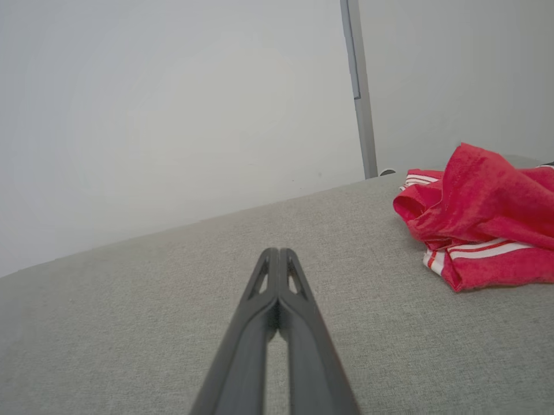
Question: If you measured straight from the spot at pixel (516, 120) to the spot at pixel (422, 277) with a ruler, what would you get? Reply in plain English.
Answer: The distance from the spot at pixel (516, 120) to the spot at pixel (422, 277) is 0.611 m.

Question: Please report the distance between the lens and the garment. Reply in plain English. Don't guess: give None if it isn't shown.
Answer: Measured from the camera, the garment is 0.217 m away.

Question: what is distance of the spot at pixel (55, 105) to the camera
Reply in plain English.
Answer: The scene depth at the spot at pixel (55, 105) is 0.544 m.

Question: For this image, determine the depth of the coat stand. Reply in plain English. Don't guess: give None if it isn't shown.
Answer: None

